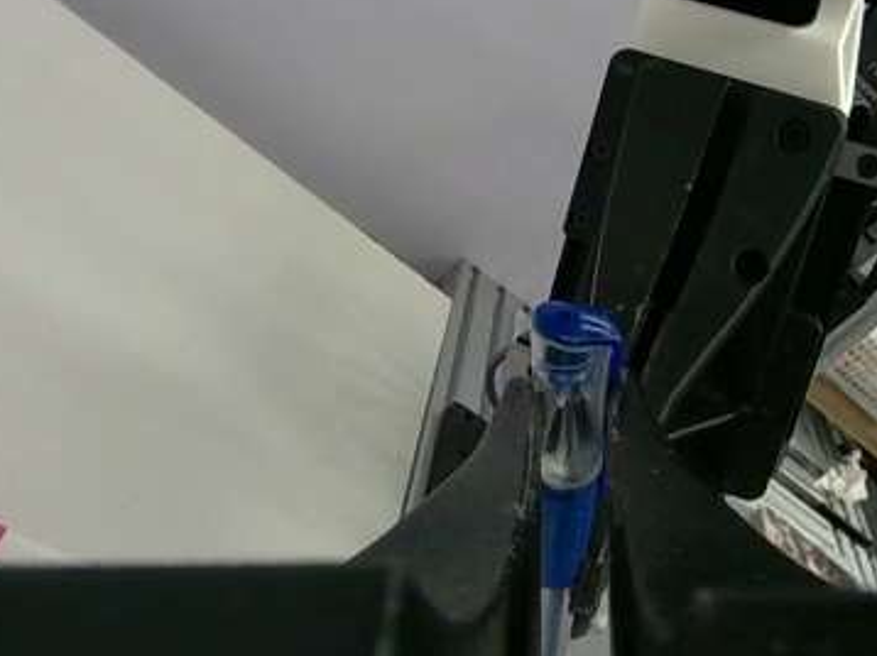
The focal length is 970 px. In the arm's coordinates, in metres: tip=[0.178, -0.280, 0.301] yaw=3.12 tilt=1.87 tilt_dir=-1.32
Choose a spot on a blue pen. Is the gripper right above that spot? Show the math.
Blue pen: at (579, 348)
Spot straight below the gripper: below the picture
Gap right in the picture ≈ -0.010 m
Gap up in the picture ≈ -0.012 m, ignoring height (the point only appears above the landing spot because of the viewpoint)
Picture right, in the arm's axes = (cos(yaw), sin(yaw)) = (cos(3.12), sin(3.12)) = (-1.000, 0.022)
Picture up, in the arm's axes = (-sin(yaw), cos(yaw)) = (-0.022, -1.000)
Move = gap right * picture right + gap up * picture up = -0.010 * (-1.000, 0.022) + (-0.012) * (-0.022, -1.000) = (0.010, 0.012) m
Goal = tip + move = (0.178, -0.280) + (0.010, 0.012) = (0.188, -0.268) m
Length of the move = sqrt(0.010^2 + 0.012^2) = 0.016 m
Lined up (within 0.02 m)? 0.016 < 0.02, so yes
